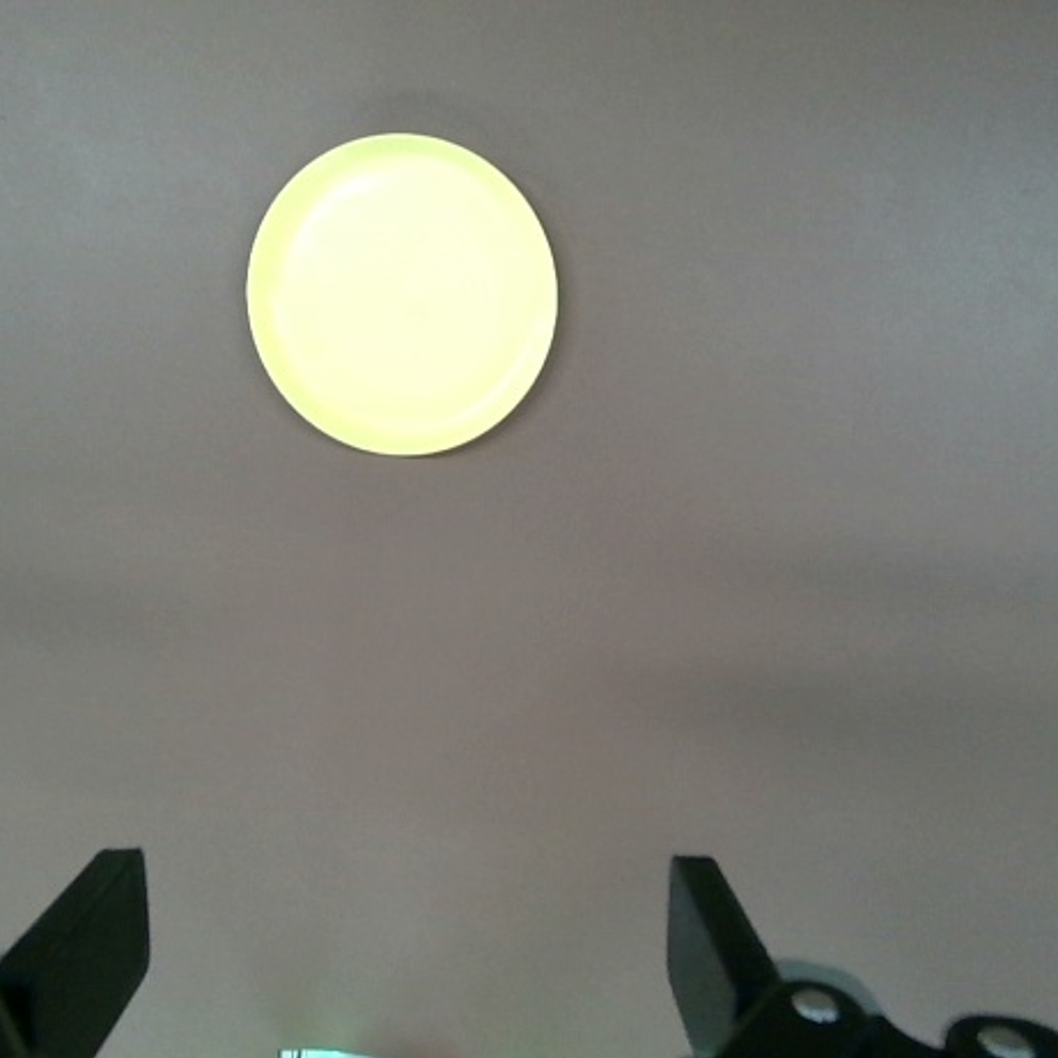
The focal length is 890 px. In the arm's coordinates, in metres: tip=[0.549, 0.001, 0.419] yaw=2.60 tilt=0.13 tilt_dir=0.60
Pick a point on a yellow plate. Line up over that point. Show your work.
Yellow plate: at (402, 281)
Going straight down, the gripper lands at: (486, 497)
Gap right in the image ≈ -0.049 m
Gap up in the image ≈ 0.135 m
Image right, in the arm's axes = (cos(yaw), sin(yaw)) = (cos(2.60), sin(2.60)) = (-0.857, 0.516)
Image up, in the arm's axes = (-sin(yaw), cos(yaw)) = (-0.516, -0.857)
Move = gap right × image right + gap up × image up = -0.049 × (-0.857, 0.516) + 0.135 × (-0.516, -0.857) = (-0.028, -0.141) m
Goal = tip + move = (0.549, 0.001) + (-0.028, -0.141) = (0.521, -0.140) m
Length of the move = √((-0.028)² + (-0.141)²) = 0.144 m
Lined up before the move (within 0.02 m)? 0.144 ≥ 0.02, so no
